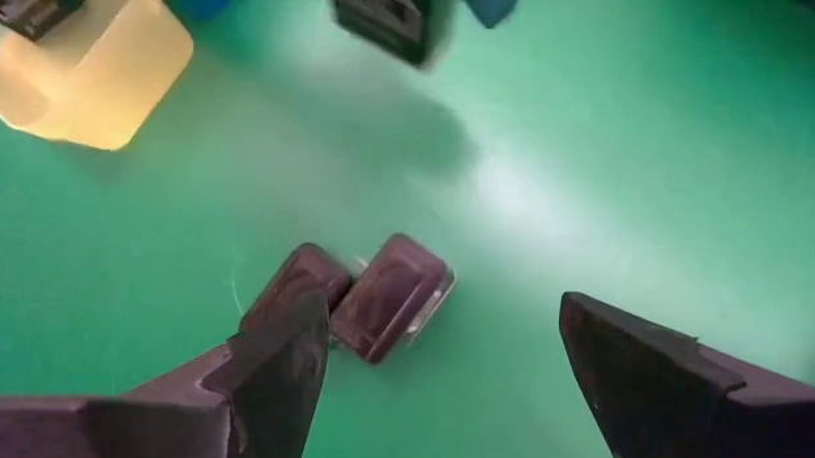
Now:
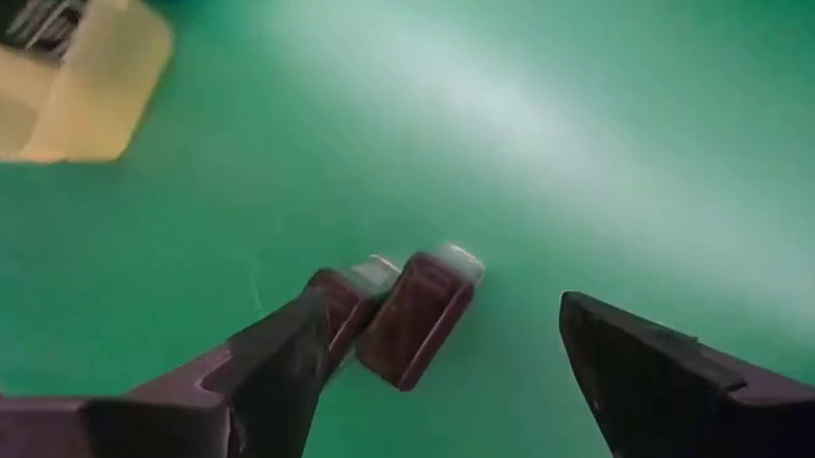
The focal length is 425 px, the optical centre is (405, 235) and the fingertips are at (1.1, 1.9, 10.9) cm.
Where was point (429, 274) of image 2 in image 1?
[404, 253]
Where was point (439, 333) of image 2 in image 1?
[411, 309]
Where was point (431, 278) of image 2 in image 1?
[407, 256]
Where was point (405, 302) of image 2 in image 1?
[380, 277]
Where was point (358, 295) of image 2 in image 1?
[336, 269]
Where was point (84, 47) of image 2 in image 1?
[109, 41]
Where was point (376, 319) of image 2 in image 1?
[352, 291]
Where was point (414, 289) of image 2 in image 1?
[390, 265]
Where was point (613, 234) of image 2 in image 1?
[576, 248]
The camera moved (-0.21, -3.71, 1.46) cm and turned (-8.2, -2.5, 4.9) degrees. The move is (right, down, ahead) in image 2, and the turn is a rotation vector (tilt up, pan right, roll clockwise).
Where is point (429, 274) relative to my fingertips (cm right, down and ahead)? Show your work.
In image 1: (404, 253)
Lens distortion: small
Corrected for the turn = (404, 253) rotated by (8.2, 2.5, -4.9) degrees = (422, 191)
Disparity in y = 191 − 274 = -83 px
Pixels from centre = 191 − 235 = -44 px
Depth = (focal length × move down − pixels from centre × move ahead) ÷ disparity = (425 × (-3.71) − (-44) × 1.46) ÷ (-83) = (-1576.75 − (-64.24)) ÷ (-83) = -1512.51 ÷ (-83) = 18.2 cm
Right of the camera = (x − centre x) × depth ÷ focal length = (429 − 405) × 18.2 ÷ 425 = 1.0 cm
Down from the camera = (y − centre y) × depth ÷ focal length = (274 − 235) × 18.2 ÷ 425 = 1.7 cm
From the fingertips = (right, down, depth) − fingertips = (1.0, 1.7, 18.2) − (1.1, 1.9, 10.9) = (-0.1, -0.2, 7.3) cm
Between the fingers? no
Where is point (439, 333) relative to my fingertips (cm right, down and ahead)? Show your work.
In image 1: (411, 309)
Lens distortion: small
Corrected for the turn = (411, 309) rotated by (8.2, 2.5, -4.9) degrees = (433, 246)
Disparity in y = 246 − 333 = -87 px
Pixels from centre = 246 − 235 = 11 px
Depth = (focal length × move down − pixels from centre × move ahead) ÷ disparity = (425 × (-3.71) − 11 × 1.46) ÷ (-87) = (-1576.75 − 16.06) ÷ (-87) = -1592.81 ÷ (-87) = 18.3 cm
Right of the camera = (x − centre x) × depth ÷ focal length = (439 − 405) × 18.3 ÷ 425 = 1.5 cm
Down from the camera = (y − centre y) × depth ÷ focal length = (333 − 235) × 18.3 ÷ 425 = 4.2 cm
From the fingertips = (right, down, depth) − fingertips = (1.5, 4.2, 18.3) − (1.1, 1.9, 10.9) = (0.4, 2.3, 7.4) cm
Between the fingers? no
